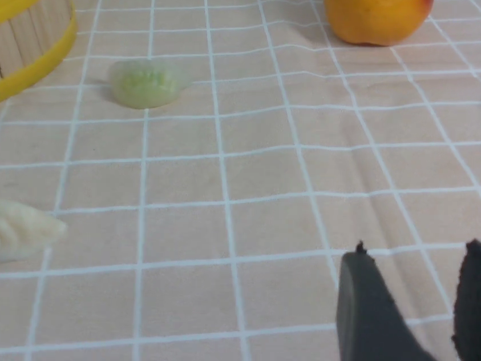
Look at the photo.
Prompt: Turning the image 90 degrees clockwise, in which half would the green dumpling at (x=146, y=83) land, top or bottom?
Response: Top.

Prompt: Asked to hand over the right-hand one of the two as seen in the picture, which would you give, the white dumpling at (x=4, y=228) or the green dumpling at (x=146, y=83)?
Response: The green dumpling.

